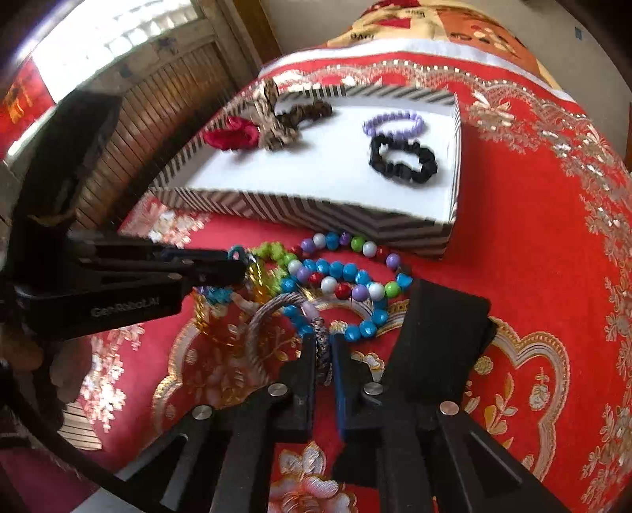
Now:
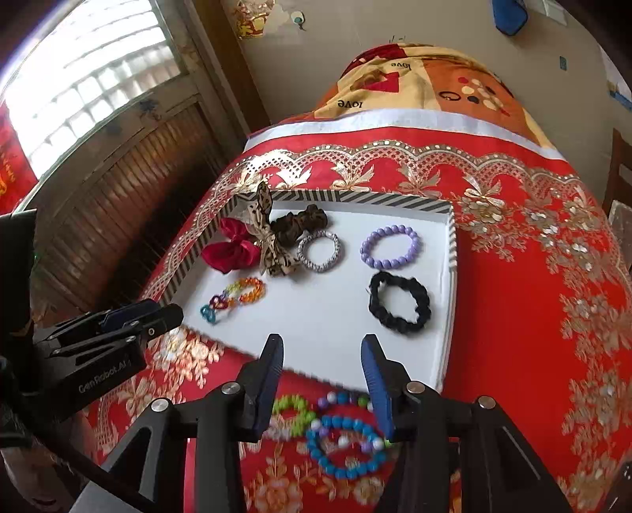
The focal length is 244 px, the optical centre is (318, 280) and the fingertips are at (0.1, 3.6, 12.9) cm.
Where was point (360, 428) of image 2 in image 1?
[352, 273]
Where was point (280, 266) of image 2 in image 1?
[279, 137]
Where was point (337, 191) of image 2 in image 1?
[343, 87]
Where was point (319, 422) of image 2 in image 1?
[299, 263]
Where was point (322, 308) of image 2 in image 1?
[319, 167]
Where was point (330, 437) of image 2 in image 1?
[312, 279]
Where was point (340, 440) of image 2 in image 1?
[323, 281]
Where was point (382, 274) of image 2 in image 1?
[383, 138]
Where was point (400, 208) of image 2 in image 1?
[405, 101]
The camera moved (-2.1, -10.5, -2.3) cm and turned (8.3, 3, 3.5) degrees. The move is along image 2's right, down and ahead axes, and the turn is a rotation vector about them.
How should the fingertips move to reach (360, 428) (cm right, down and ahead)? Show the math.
Match in image 1: (352, 273)
Lens distortion: too large to triangulate
Estimated depth ≈ 17.0 cm
Right of the camera ≈ 3.4 cm
Down from the camera ≈ 12.1 cm
Offset = (right, down, depth) - fingertips = (3.4, 12.1, 17.0) - (0.1, 3.6, 12.9) = (3.3, 8.5, 4.1) cm
If I closed now, would that point be between the fingertips? no
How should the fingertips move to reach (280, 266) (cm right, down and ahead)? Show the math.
Match in image 1: (279, 137)
Lens distortion: too large to triangulate
Estimated depth ≈ 28.1 cm
Right of the camera = (x - centre x) · depth / focal length = (280 - 318) · 28.1 / 244 = -4.4 cm
Down from the camera = (y - centre y) · depth / focal length = (266 - 280) · 28.1 / 244 = -1.6 cm
Offset = (right, down, depth) - fingertips = (-4.4, -1.6, 28.1) - (0.1, 3.6, 12.9) = (-4.5, -5.2, 15.2) cm
If I closed now, would that point be between the fingertips? no
